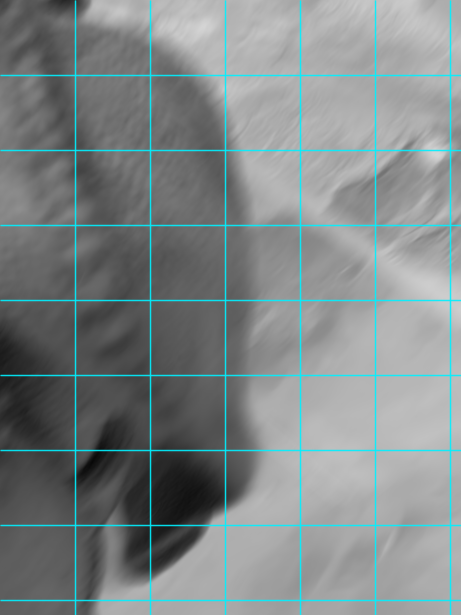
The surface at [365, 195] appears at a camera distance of 11.7 inches.
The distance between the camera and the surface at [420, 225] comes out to 11.7 inches.
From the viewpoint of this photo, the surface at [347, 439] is 9.3 inches away.
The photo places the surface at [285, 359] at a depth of 9.6 inches.
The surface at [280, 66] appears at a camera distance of 12.6 inches.
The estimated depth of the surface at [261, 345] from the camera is 9.6 inches.
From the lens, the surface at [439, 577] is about 8.8 inches away.
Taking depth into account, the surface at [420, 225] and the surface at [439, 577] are 6.1 inches apart.
